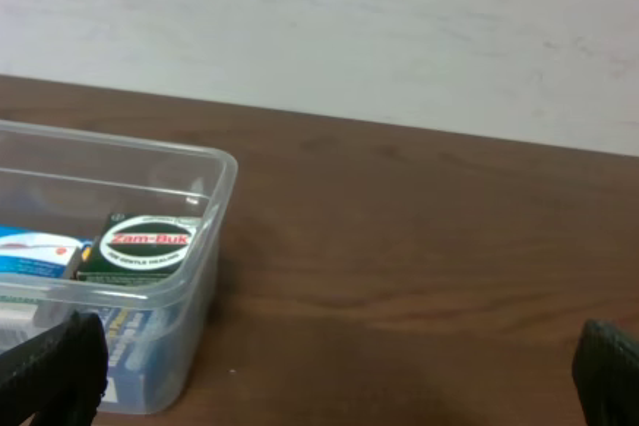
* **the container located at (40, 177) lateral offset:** Left by 7.4 inches
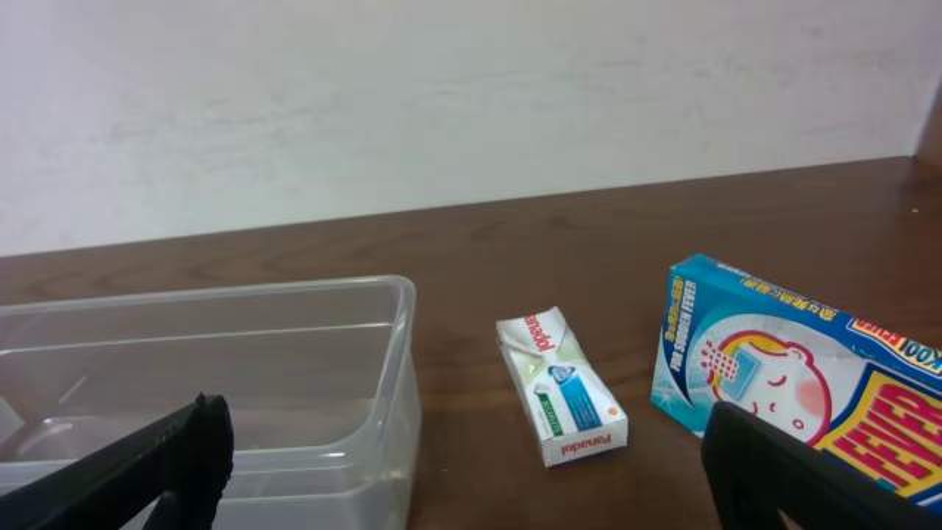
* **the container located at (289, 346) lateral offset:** Left by 4.7 inches
